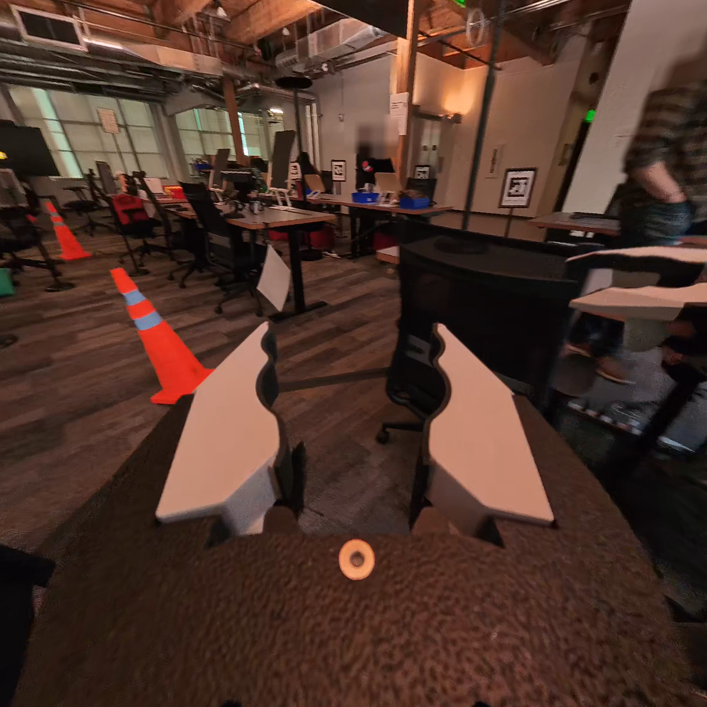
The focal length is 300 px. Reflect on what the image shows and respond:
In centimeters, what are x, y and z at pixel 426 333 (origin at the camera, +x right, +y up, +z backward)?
(23.6, 6.5, -96.4)

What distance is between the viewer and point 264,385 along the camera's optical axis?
0.097m

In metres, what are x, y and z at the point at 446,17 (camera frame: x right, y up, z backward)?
(1.458, 5.289, -4.669)

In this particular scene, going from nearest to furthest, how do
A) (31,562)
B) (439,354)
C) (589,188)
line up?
(439,354) → (31,562) → (589,188)

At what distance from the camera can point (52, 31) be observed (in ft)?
13.845

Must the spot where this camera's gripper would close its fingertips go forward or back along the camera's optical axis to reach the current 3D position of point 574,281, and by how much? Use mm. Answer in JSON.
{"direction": "forward", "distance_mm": 416}

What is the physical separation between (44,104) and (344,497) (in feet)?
26.087

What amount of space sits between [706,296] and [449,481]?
271 millimetres

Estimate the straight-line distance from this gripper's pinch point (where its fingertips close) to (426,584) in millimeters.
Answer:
118

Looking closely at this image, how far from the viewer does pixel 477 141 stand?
1.464 metres

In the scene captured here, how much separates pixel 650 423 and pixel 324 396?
140.7 centimetres

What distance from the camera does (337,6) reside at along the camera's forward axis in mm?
2819

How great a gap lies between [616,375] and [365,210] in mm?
3216

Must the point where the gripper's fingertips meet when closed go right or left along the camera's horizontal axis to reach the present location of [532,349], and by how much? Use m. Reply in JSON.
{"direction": "right", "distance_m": 0.436}

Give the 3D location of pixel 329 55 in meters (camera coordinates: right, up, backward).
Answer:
(-0.390, 4.820, -4.796)

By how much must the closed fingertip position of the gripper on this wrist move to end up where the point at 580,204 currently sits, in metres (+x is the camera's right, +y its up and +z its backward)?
(3.430, 2.226, -4.322)

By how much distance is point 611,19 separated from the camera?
4.822 meters

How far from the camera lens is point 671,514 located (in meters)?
0.969

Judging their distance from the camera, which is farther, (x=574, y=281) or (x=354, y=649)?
(x=574, y=281)

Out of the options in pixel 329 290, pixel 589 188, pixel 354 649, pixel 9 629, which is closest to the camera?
pixel 354 649

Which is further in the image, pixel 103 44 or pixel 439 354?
pixel 103 44

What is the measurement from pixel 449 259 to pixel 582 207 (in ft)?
17.483

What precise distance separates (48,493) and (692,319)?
1.868 meters

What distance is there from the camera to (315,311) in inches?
107.98

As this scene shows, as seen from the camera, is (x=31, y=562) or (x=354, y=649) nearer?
(x=354, y=649)

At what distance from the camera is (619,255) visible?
10.50 inches

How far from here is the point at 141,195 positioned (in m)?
3.966
